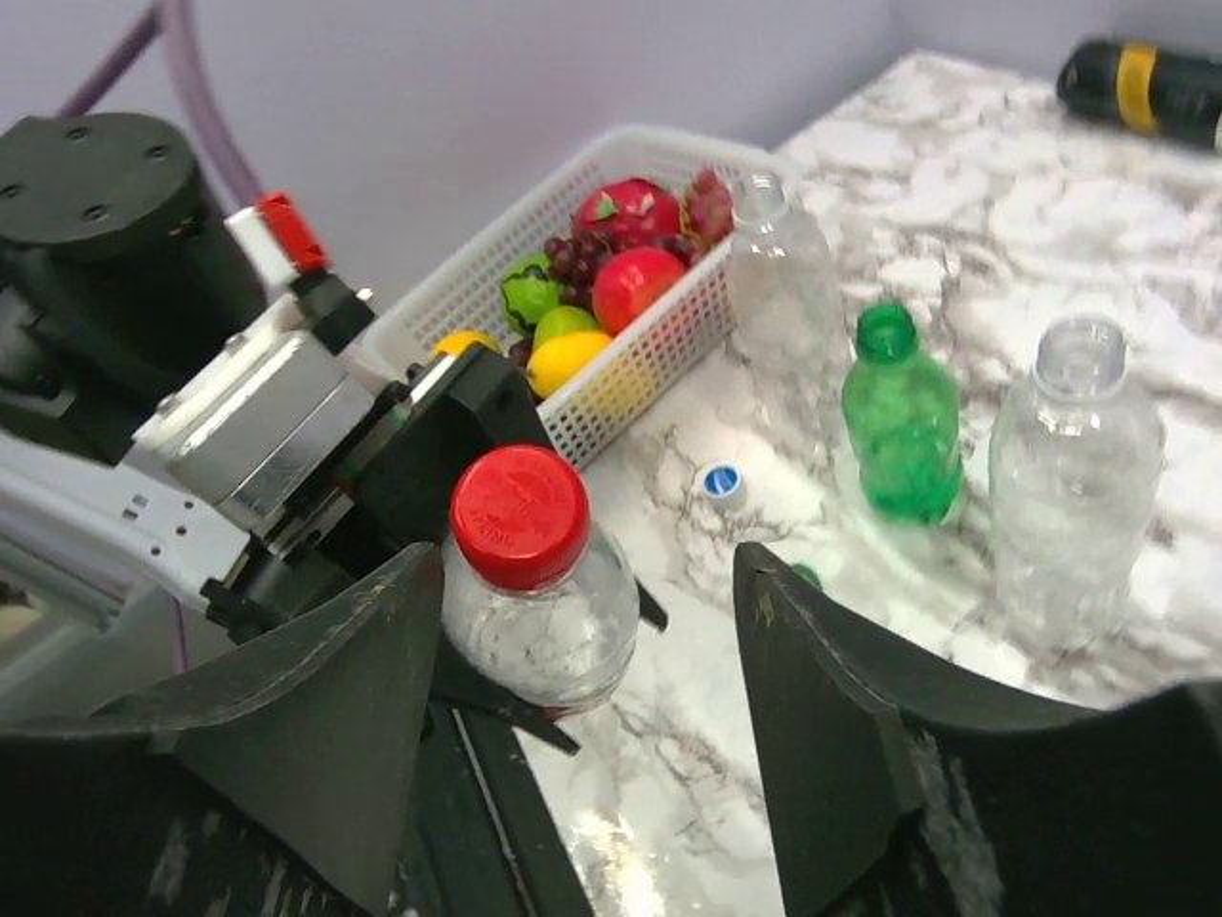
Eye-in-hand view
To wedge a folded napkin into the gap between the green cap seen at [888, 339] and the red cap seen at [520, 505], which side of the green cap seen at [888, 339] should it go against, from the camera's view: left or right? left
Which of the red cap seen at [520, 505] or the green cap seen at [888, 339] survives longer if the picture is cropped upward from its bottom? the green cap
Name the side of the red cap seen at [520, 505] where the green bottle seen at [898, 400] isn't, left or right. left
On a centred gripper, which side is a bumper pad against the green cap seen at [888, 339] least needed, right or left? left
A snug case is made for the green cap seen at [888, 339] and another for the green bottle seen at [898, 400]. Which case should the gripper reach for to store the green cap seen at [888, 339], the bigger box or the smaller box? the smaller box
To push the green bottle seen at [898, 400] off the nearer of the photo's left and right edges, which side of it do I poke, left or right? left
